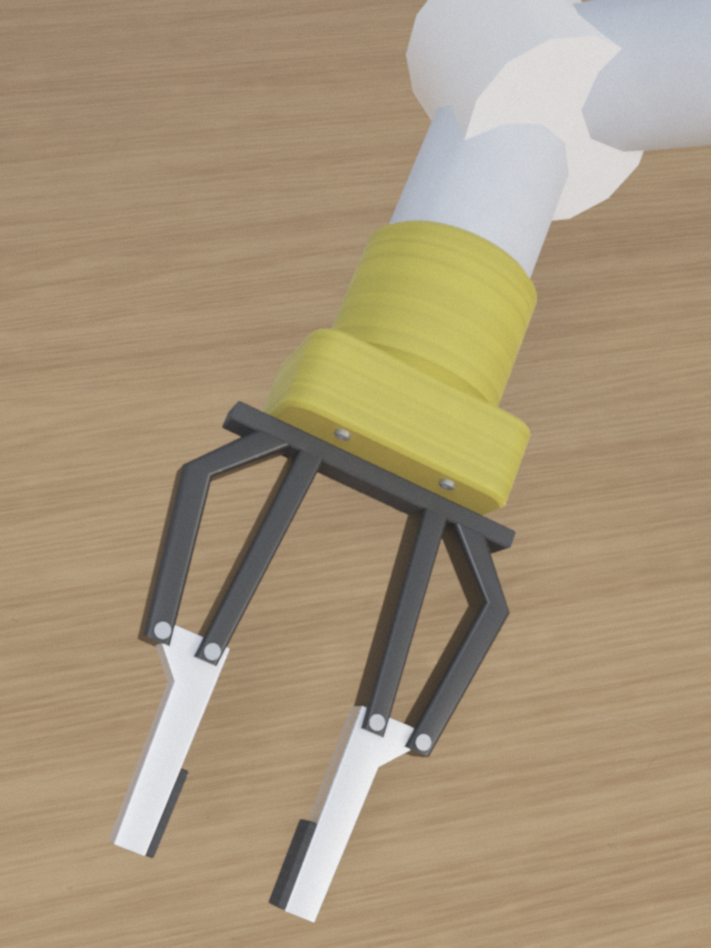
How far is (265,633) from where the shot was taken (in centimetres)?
56.2

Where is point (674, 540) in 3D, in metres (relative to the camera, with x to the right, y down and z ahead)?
(0.146, 0.030, 0.609)

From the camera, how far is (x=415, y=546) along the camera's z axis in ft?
1.29

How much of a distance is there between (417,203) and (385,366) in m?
0.06

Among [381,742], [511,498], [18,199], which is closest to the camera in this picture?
[381,742]

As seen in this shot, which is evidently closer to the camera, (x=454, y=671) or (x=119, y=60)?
(x=454, y=671)

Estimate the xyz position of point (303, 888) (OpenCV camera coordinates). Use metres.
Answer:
(-0.014, 0.114, 0.366)

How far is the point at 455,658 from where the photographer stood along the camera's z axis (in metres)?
0.39

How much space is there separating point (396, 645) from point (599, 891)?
0.15 metres

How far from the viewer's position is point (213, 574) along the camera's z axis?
1.933 feet

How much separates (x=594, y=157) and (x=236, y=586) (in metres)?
0.18

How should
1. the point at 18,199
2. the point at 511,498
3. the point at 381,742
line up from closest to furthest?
1. the point at 381,742
2. the point at 511,498
3. the point at 18,199

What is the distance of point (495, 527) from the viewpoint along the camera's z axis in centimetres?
40.2

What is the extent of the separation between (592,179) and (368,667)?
0.567 feet

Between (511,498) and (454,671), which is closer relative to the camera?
(454,671)

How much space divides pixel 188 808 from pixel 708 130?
0.30 meters

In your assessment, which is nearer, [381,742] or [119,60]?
[381,742]

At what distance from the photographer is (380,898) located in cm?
46.7

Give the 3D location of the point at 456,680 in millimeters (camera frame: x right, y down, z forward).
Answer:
(30, 60, 389)

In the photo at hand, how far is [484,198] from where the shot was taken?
403 mm

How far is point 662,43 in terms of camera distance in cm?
39.8

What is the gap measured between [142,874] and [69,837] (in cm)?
3.2

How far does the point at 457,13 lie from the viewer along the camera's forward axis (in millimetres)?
432
